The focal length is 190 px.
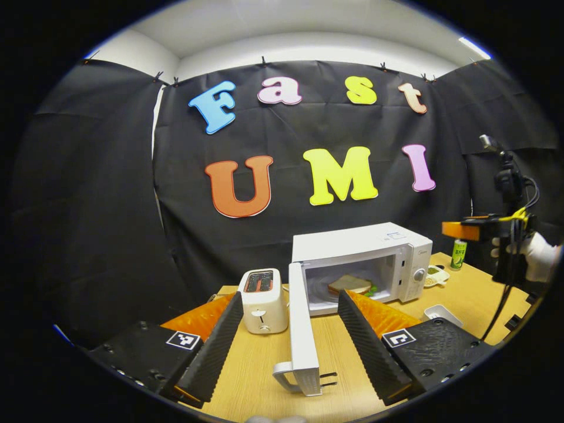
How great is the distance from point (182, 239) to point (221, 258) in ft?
0.71

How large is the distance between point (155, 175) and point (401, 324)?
39.98 inches

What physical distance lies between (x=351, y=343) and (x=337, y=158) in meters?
0.84

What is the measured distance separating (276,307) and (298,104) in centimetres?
97.0

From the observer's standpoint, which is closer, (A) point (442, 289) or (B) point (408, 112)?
(A) point (442, 289)

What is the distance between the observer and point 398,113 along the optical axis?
2.571 feet

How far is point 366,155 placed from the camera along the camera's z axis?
834mm

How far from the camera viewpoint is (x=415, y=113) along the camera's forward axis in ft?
2.50

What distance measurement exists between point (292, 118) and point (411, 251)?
0.81 m

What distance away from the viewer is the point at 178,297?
73.1cm

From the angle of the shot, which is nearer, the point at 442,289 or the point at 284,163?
the point at 442,289

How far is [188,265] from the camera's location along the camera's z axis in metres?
0.81

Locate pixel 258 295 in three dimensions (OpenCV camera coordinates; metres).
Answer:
(-0.063, 0.242, 0.429)

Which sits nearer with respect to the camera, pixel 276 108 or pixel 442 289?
pixel 442 289

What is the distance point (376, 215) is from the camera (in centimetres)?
84.4

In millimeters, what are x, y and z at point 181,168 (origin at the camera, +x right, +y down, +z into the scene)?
(-480, -229, 778)

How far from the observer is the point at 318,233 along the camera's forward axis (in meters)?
0.67

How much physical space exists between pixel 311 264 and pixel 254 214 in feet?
1.48

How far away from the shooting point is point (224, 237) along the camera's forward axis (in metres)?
0.81

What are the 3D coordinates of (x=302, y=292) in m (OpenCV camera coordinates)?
(0.036, 0.164, 0.306)

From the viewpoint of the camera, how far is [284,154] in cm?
82.1
